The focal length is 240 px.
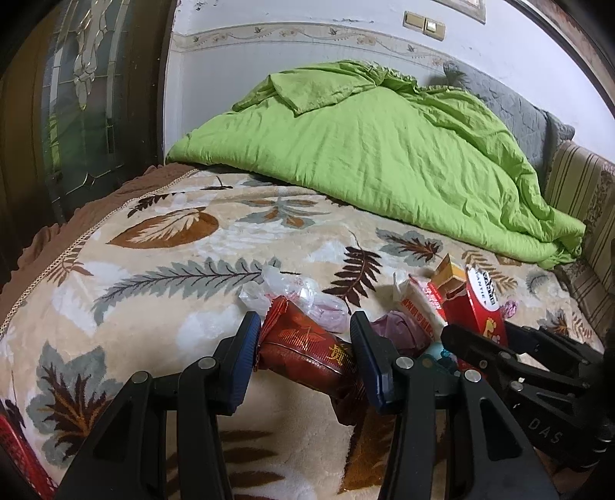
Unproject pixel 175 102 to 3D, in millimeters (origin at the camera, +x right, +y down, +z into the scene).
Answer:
(-587, -692, 779)

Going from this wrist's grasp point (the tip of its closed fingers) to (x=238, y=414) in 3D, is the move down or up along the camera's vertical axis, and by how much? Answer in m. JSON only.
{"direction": "down", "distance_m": 0.079}

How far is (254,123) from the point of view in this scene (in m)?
0.491

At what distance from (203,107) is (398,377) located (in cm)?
111.7

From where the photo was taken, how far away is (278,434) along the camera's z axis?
129 mm

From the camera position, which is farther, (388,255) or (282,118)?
(282,118)

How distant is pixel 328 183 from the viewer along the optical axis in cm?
48.0

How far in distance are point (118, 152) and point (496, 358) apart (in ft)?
3.526

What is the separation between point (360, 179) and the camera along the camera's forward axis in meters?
0.478

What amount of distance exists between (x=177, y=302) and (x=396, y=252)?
1.079 feet

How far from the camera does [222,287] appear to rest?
0.243 m

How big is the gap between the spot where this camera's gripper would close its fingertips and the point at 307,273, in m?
0.142

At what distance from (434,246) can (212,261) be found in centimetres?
39.7

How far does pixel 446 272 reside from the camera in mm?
248

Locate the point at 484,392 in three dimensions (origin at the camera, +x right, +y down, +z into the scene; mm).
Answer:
(61, 46, 52)

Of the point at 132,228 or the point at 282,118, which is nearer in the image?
the point at 132,228

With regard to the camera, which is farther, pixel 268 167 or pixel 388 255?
pixel 268 167

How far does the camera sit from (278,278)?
0.197 meters

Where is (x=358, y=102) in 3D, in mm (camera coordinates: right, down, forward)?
(136, -399, 512)

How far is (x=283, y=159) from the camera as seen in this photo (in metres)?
0.482

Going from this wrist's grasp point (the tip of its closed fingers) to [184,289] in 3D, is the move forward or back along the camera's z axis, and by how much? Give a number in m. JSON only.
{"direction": "forward", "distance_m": 0.099}

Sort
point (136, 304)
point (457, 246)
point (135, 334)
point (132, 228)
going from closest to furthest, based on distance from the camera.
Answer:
point (135, 334) < point (136, 304) < point (132, 228) < point (457, 246)

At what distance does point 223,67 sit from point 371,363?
3.587 feet

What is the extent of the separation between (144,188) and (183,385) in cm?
51.0

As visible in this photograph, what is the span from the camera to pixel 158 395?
0.060 meters

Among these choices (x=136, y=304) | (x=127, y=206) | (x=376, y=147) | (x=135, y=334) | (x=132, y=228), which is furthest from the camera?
(x=376, y=147)

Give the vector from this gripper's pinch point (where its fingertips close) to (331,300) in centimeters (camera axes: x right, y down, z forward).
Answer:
(2.3, 0.6, 8.2)
